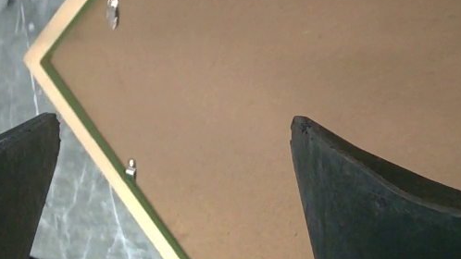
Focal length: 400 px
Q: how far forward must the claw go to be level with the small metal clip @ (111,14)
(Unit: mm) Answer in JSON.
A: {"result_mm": 150}
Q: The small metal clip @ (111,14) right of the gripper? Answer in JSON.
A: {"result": false}
